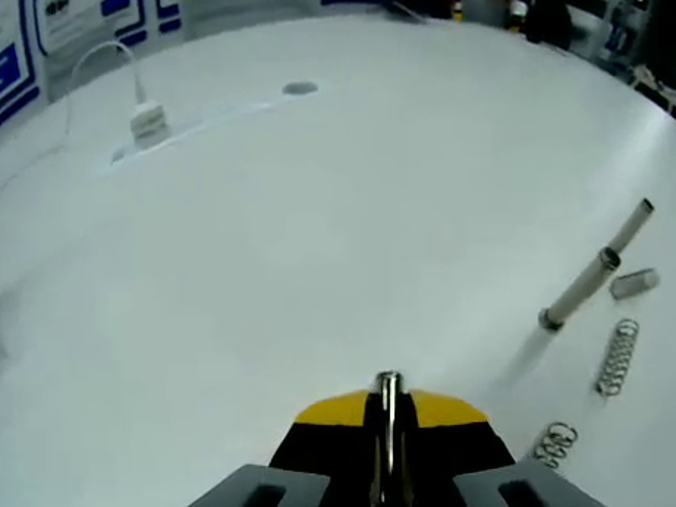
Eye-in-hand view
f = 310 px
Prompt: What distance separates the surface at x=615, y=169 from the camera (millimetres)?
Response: The distance from the camera to the surface at x=615, y=169 is 248 mm.

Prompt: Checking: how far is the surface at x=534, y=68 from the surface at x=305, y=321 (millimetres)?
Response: Between the surface at x=534, y=68 and the surface at x=305, y=321, the distance is 756 mm.

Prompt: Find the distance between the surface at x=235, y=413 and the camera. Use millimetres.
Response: The z-distance from the camera to the surface at x=235, y=413 is 116 mm.

